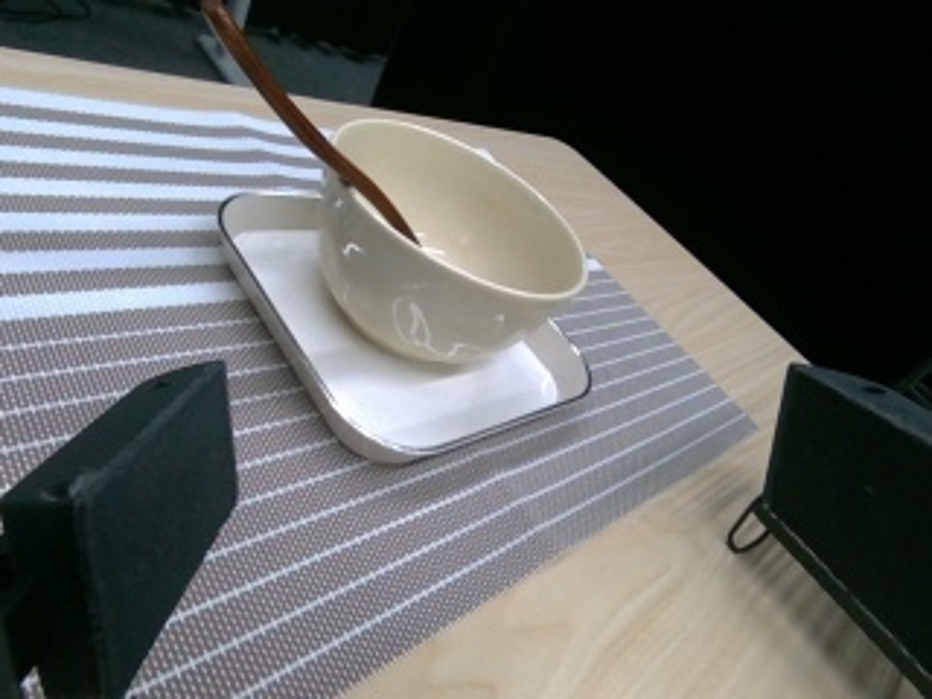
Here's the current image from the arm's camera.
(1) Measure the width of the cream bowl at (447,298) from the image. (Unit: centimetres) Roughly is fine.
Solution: My estimate is 10 centimeters.
